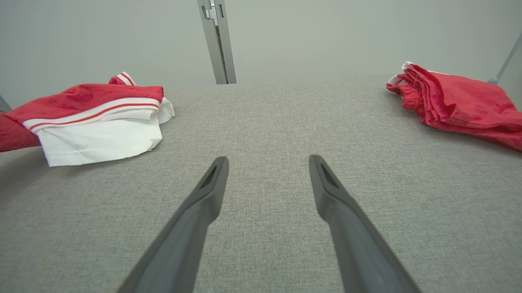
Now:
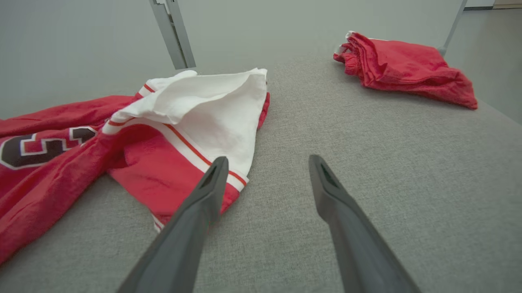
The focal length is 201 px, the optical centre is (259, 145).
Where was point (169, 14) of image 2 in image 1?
[216, 26]
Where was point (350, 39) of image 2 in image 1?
[407, 70]
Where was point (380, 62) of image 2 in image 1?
[446, 102]
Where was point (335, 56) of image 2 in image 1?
[389, 86]
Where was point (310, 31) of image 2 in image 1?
[353, 53]
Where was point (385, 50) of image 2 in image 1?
[449, 87]
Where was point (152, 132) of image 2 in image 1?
moved
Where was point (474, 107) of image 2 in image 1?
out of view
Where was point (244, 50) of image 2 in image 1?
[283, 67]
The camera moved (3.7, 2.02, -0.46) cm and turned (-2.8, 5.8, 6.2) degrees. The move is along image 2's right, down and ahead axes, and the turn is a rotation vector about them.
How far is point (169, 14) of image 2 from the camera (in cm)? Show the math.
Match in image 1: (216, 26)
Lens distortion: small
Corrected for the turn = (216, 26) rotated by (2.8, -5.8, -6.2) degrees = (178, 15)
Parallax in x = 178 - 169 = 9 px, too small to triangulate
Depth ≈ 61.7 cm
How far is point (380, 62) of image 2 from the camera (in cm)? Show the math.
Match in image 1: (446, 102)
Lens distortion: too large to triangulate
Depth ≈ 25.3 cm
